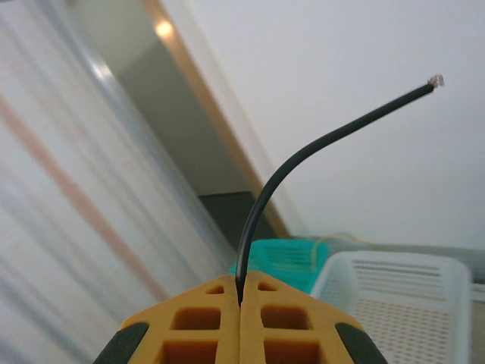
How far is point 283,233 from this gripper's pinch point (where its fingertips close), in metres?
0.848

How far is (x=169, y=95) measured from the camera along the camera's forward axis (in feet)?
8.166

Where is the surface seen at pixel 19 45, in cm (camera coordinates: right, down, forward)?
(-50.9, -31.0, 68.0)

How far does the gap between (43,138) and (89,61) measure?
0.765ft

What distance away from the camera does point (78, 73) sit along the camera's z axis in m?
0.759

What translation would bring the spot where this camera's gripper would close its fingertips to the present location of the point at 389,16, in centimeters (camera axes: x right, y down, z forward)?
(22.4, -27.9, 35.1)

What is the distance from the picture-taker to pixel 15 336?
62.6 cm

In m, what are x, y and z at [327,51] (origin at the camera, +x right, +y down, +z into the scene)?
(0.153, -0.228, 0.528)

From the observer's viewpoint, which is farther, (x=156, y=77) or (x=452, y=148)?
(x=156, y=77)

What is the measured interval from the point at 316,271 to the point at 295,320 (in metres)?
0.650

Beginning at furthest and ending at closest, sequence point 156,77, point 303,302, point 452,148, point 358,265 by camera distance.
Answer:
point 156,77 > point 358,265 > point 452,148 > point 303,302

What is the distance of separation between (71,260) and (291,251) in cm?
55.2

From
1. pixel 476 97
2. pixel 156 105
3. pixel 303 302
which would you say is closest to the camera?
pixel 303 302

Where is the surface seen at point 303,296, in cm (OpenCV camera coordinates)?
(1.6, 2.9, 7.5)

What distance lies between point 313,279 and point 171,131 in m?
2.449

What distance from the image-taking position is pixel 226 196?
364.1 cm

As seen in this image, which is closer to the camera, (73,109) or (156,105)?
(73,109)

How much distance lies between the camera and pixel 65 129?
28.75 inches

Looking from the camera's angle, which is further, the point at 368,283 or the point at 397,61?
the point at 368,283

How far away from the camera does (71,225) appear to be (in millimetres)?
721

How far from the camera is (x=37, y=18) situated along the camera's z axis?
0.709 m

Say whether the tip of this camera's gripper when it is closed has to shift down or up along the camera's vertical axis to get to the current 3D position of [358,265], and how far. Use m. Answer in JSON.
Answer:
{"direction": "down", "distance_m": 0.155}

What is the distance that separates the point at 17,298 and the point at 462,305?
843 mm

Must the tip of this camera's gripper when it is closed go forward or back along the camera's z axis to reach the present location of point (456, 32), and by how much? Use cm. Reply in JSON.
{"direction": "forward", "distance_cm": 32.0}

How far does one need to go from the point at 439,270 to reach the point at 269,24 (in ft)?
1.827

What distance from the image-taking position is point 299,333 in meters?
0.060

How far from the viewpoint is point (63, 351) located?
681 millimetres
